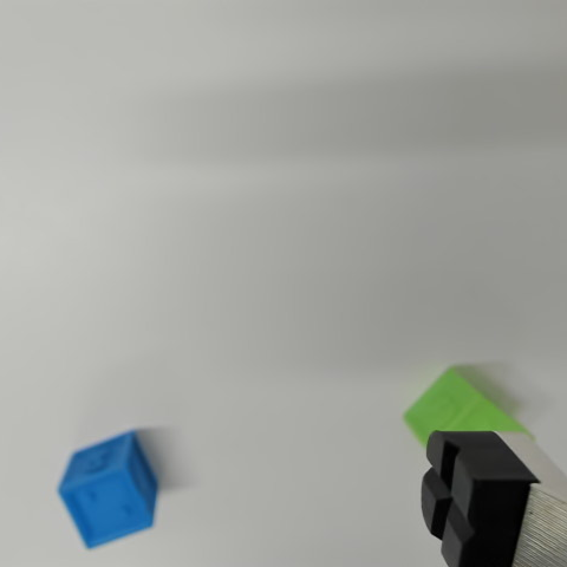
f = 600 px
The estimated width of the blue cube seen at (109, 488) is 7.0 centimetres.
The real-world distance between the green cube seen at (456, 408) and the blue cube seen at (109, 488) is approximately 24.9 centimetres.
